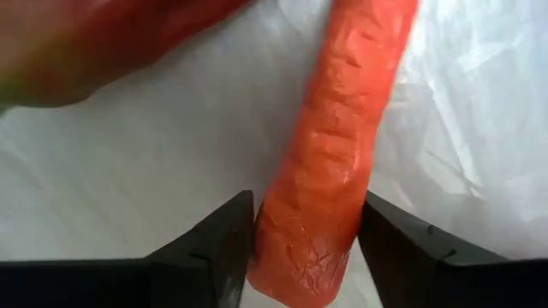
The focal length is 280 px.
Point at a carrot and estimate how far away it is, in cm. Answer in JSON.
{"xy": [311, 210], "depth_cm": 8.9}
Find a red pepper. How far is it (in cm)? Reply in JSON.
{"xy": [77, 42], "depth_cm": 7.3}
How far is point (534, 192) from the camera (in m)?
0.122
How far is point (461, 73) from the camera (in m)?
0.106
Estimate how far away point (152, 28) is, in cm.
7.9
